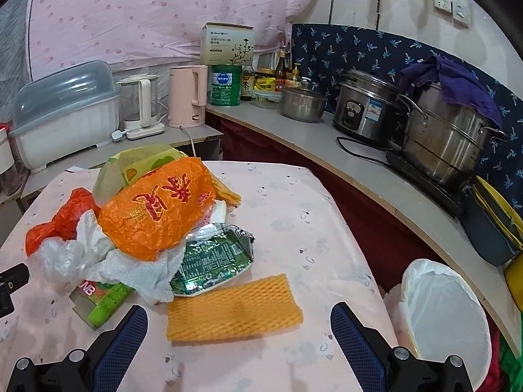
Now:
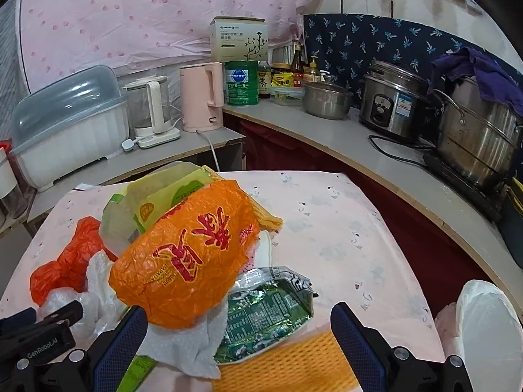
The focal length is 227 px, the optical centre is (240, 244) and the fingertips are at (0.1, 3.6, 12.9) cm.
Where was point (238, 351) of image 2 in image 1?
[191, 287]
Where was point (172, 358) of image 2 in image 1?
[137, 283]
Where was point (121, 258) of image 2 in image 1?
[109, 203]
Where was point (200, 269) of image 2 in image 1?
[165, 212]
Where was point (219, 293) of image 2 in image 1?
[178, 233]
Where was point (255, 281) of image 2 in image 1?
[209, 233]
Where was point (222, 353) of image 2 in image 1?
[178, 286]
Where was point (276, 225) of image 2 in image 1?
[234, 199]
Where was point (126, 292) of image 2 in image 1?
[109, 226]
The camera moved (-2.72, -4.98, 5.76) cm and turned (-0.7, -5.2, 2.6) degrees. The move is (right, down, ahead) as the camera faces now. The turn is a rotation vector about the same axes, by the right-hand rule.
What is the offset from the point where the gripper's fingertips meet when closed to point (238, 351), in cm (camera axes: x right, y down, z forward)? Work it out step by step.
In image 1: (191, 287)
Lens distortion: too large to triangulate
Depth ≈ 18.4 cm
Right of the camera ≈ -0.2 cm
Down from the camera ≈ 9.5 cm
Offset = (right, down, depth) − fingertips = (-0.2, 9.5, 18.4) − (0.1, 3.6, 12.9) = (-0.3, 5.9, 5.5) cm
Between the fingers? no
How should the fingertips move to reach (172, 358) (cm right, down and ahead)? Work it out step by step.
In image 1: (137, 283)
Lens distortion: too large to triangulate
Depth ≈ 15.9 cm
Right of the camera ≈ -5.5 cm
Down from the camera ≈ 9.2 cm
Offset = (right, down, depth) − fingertips = (-5.5, 9.2, 15.9) − (0.1, 3.6, 12.9) = (-5.6, 5.6, 3.0) cm
Between the fingers? no
